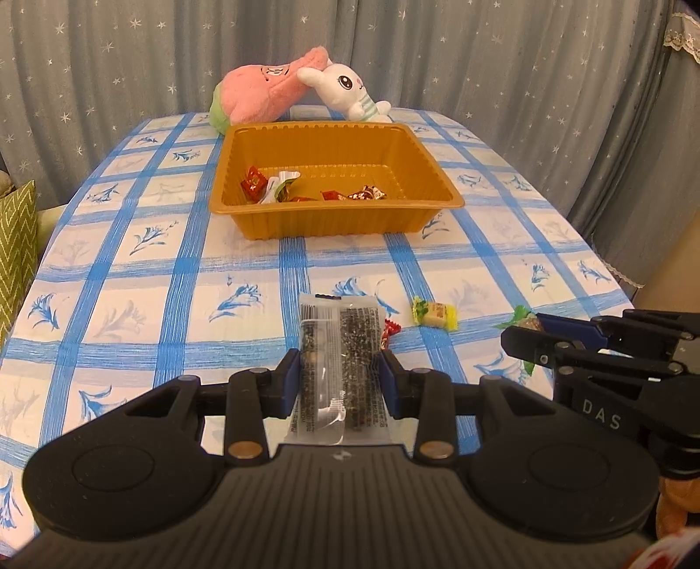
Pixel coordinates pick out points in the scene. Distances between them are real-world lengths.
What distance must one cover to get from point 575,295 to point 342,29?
723 millimetres

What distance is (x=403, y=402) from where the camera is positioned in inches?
3.72

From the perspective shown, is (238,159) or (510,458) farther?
(238,159)

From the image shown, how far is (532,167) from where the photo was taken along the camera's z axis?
103.6 cm

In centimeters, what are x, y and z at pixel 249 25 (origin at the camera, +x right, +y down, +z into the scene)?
(-22.8, -62.1, 60.6)

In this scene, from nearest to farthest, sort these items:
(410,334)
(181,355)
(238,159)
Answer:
1. (181,355)
2. (410,334)
3. (238,159)

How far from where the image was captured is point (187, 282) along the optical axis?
0.993ft

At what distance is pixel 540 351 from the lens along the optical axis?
0.487 feet

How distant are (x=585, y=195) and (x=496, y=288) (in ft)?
3.901

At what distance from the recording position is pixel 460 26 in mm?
642

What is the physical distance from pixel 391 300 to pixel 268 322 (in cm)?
11.7

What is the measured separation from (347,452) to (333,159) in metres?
0.460

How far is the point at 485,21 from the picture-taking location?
0.618m

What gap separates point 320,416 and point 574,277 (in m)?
0.402

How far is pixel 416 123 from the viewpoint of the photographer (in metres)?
0.678

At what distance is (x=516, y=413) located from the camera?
7.7cm

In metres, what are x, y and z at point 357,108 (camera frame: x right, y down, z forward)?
(0.027, -0.297, 0.521)

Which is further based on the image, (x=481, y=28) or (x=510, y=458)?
(x=481, y=28)

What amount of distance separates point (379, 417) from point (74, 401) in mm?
257

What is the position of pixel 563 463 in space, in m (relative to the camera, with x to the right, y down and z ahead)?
(0.045, 0.038, 0.047)

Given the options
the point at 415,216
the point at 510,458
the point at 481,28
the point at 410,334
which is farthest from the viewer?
the point at 481,28

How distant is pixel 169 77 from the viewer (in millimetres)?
602

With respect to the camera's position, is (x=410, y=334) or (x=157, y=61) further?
(x=157, y=61)
